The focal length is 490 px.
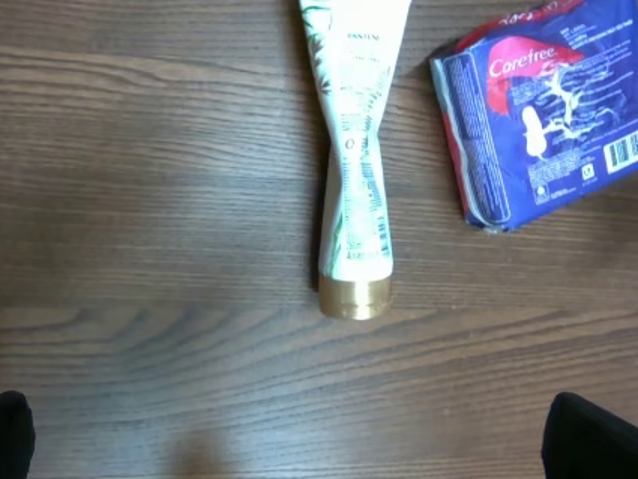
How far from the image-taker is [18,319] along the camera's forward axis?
11.75 inches

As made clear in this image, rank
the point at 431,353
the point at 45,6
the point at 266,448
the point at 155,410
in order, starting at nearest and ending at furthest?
the point at 45,6, the point at 155,410, the point at 266,448, the point at 431,353

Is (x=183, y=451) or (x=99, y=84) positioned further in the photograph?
(x=183, y=451)

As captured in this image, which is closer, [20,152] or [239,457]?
[20,152]

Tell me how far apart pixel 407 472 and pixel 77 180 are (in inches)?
12.64

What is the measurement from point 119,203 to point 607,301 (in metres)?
0.380

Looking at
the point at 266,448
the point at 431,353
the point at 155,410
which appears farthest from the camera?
the point at 431,353

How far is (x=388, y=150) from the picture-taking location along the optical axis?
1.139 feet

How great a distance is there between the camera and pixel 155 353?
322 mm

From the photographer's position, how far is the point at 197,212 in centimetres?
31.9

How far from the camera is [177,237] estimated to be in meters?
0.318

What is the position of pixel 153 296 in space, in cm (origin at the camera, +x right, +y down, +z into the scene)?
(-11.1, 3.8, 31.8)

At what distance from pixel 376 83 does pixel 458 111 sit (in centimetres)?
5.6

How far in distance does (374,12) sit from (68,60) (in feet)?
0.618

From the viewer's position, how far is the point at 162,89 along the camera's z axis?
1.000 feet

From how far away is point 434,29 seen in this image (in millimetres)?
346

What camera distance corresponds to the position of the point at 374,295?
30.4cm

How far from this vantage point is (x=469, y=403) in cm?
38.7

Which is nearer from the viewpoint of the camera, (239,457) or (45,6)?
(45,6)

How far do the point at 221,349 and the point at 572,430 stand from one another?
27.4cm

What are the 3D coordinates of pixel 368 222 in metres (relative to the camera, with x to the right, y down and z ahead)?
(0.029, -0.010, 0.297)

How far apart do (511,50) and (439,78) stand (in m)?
0.044

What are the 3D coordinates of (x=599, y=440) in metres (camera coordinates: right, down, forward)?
(0.044, 0.031, 0.079)
